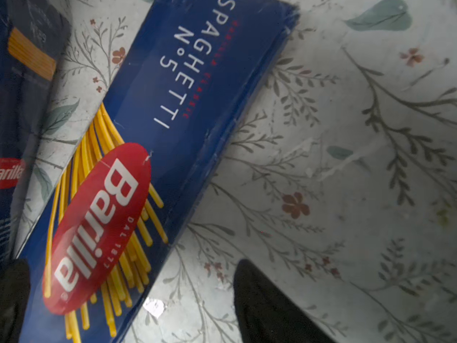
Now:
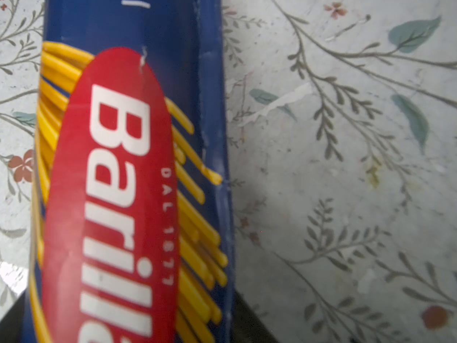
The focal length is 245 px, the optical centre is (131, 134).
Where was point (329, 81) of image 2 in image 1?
[403, 132]
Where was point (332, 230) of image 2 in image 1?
[402, 264]
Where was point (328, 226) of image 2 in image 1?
[399, 261]
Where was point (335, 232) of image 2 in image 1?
[405, 266]
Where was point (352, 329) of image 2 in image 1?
[418, 337]
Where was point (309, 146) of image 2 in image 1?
[383, 194]
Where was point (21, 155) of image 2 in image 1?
hidden
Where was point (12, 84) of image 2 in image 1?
hidden
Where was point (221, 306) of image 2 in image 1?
on the gripper
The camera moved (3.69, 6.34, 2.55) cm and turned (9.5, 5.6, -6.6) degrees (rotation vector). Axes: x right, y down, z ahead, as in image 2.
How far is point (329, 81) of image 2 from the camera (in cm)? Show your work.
Same point in image 1: (403, 132)
Lens distortion: small
Without the rotation = (403, 132) rotated by (-9.5, -5.6, 6.6) degrees = (356, 199)
Shift in y = 199 − 81 = 118 px
Pixels from centre = 199 − 134 = 65 px
Depth = (focal length × move down − pixels from centre × move ahead) ÷ shift = (245 × 6.34 − 65 × 2.55) ÷ 118 = (1553.3 − 165.75) ÷ 118 = 1387.55 ÷ 118 = 11.8 cm
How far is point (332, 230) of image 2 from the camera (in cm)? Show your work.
Same point in image 1: (402, 264)
Lens distortion: small, but non-square pixels can throw off triangulation
Depth by eye ≈ 10.4 cm
